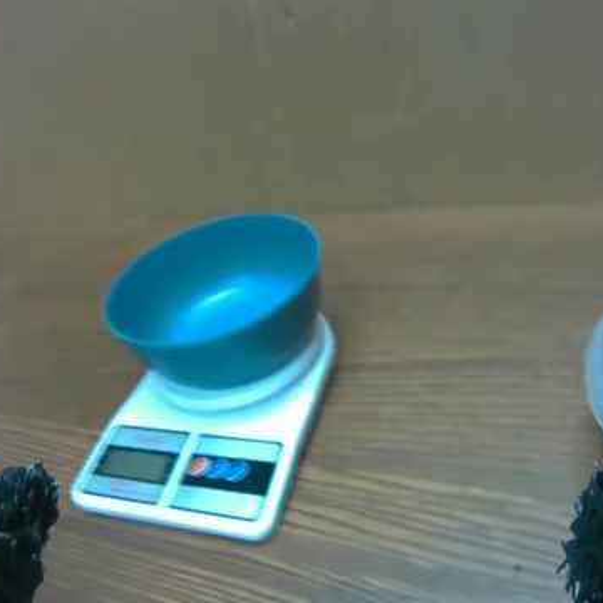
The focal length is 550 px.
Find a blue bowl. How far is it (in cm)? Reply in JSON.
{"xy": [211, 302], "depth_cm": 48.1}
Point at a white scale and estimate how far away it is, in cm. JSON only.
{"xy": [193, 461], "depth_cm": 37.3}
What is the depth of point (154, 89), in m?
0.662
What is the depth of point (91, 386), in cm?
49.7
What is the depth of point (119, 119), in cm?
70.4
